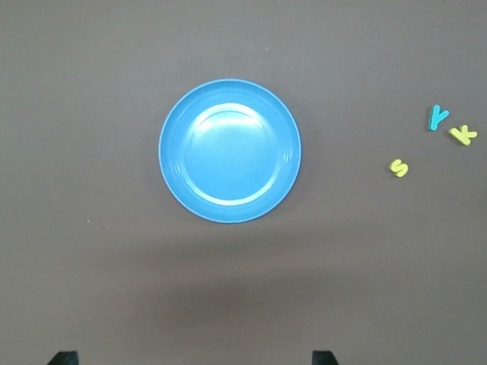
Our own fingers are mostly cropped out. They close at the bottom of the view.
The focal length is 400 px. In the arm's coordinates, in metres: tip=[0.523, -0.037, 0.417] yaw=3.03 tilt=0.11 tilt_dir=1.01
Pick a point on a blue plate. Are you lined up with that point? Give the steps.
Blue plate: at (231, 135)
Going straight down, the gripper lands at: (228, 200)
Gap right in the picture ≈ 0.006 m
Gap up in the picture ≈ 0.091 m
Picture right, in the arm's axes = (cos(yaw), sin(yaw)) = (cos(3.03), sin(3.03)) = (-0.994, 0.111)
Picture up, in the arm's axes = (-sin(yaw), cos(yaw)) = (-0.111, -0.994)
Move = gap right * picture right + gap up * picture up = 0.006 * (-0.994, 0.111) + 0.091 * (-0.111, -0.994) = (-0.016, -0.090) m
New position = tip + move = (0.523, -0.037) + (-0.016, -0.090) = (0.507, -0.127) m
Length of the move = sqrt((-0.016)^2 + (-0.090)^2) = 0.091 m
Lined up (within 0.02 m)? 0.091 >= 0.02, so no
